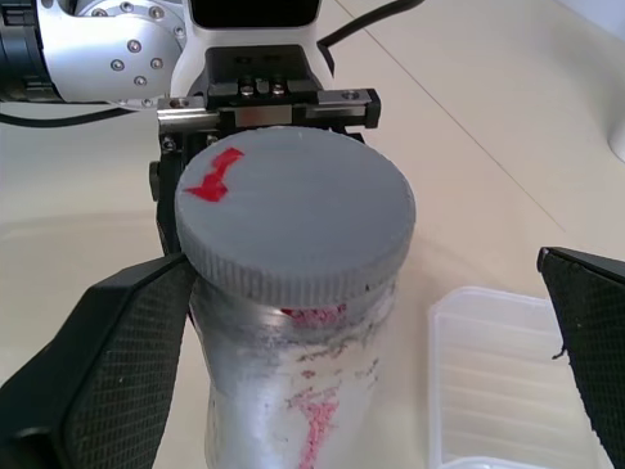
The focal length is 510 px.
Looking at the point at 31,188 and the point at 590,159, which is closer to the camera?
the point at 31,188

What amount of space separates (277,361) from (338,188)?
3.7 centimetres

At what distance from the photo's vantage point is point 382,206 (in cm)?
10.0

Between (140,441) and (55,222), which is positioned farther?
(55,222)

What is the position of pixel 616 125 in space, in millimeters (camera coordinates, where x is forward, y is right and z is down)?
(511, 318, -115)

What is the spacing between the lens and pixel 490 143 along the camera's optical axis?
1.614 ft

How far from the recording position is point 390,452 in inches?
10.60

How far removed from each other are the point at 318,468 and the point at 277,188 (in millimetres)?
73

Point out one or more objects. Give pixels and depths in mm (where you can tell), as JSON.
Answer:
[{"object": "clear plastic box", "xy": [524, 402]}, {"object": "grey lid", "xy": [297, 216], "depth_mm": 95}]

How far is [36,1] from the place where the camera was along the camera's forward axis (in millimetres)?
216

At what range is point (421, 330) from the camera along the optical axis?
32.2cm

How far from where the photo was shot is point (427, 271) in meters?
0.36

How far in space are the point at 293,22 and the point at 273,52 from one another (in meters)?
0.01

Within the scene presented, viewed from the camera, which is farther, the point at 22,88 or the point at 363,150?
the point at 22,88

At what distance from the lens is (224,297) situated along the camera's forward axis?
9.6cm

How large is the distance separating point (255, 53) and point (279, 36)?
11 mm

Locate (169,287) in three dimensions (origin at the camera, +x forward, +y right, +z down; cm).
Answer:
(8.6, -2.4, 0.9)

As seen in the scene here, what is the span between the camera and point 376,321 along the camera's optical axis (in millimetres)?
104
